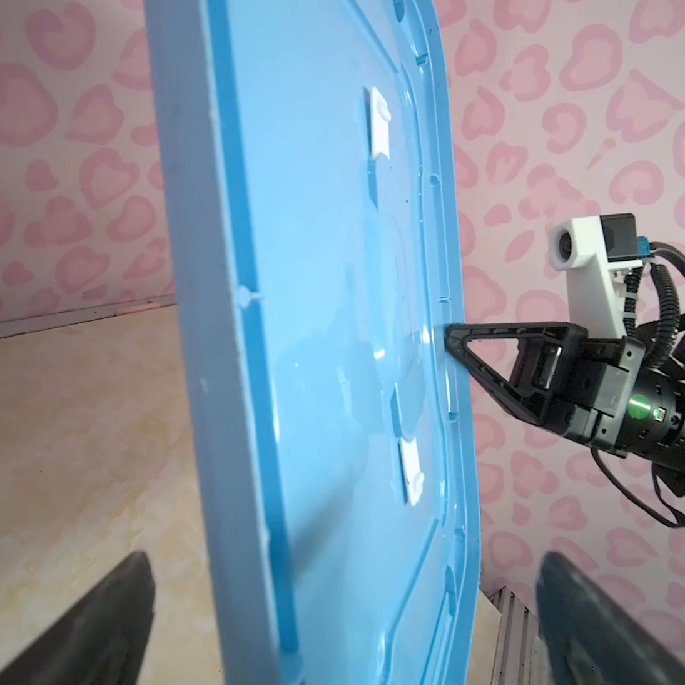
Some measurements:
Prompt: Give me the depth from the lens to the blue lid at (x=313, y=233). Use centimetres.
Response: 11.6 cm

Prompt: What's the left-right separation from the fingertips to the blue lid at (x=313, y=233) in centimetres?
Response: 0.6 cm left

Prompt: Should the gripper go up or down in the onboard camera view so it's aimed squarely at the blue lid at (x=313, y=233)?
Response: up

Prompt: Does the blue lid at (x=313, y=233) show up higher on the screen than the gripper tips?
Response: yes

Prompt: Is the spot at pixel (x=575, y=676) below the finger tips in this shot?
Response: yes

